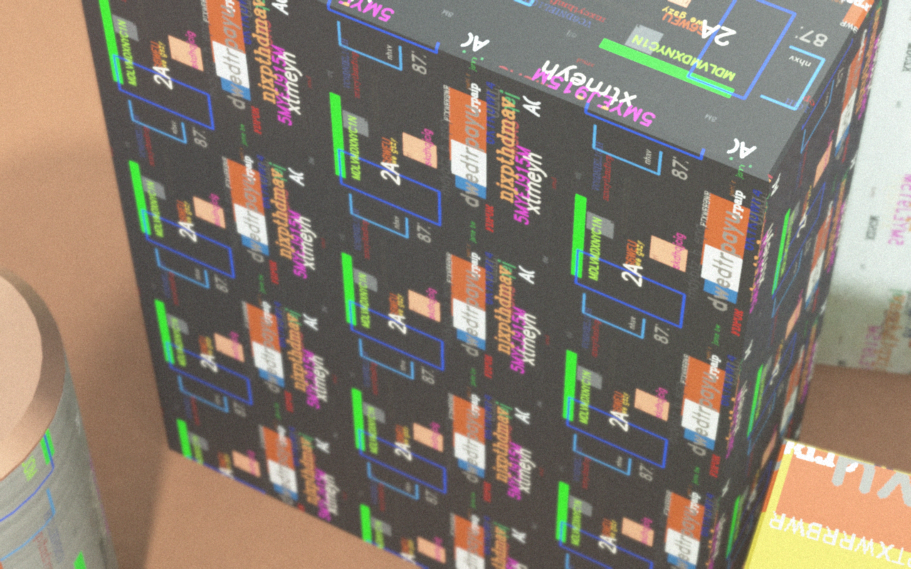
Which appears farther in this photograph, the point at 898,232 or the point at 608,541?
the point at 898,232

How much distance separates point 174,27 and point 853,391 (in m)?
0.24

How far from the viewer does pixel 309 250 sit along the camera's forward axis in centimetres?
51.7

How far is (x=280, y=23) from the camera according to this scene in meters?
0.46

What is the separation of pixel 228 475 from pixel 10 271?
12.3cm

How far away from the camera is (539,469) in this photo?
0.54 meters

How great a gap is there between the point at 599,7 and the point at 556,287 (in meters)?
0.06

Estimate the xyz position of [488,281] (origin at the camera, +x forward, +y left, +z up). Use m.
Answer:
(0.492, -0.007, 0.001)

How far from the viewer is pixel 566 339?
0.49 m

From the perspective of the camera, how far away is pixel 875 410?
63.4cm

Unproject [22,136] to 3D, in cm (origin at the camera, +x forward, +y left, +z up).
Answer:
(68.7, 12.1, 4.1)

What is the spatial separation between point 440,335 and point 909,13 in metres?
0.12

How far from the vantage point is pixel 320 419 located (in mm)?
574

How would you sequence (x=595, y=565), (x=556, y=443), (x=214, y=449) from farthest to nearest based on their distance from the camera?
(x=214, y=449)
(x=595, y=565)
(x=556, y=443)

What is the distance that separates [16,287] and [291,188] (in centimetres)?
6.1

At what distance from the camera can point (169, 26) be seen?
0.48 meters

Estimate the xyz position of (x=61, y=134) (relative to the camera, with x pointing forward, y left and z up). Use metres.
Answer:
(0.688, 0.110, 0.042)

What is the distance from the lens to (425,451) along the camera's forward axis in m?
0.56

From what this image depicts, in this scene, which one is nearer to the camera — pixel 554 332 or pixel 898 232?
pixel 554 332

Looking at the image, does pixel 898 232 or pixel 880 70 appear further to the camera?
pixel 898 232

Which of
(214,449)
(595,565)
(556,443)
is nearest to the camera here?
(556,443)

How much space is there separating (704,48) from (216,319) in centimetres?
16.5

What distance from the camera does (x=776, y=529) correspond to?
17.08 inches
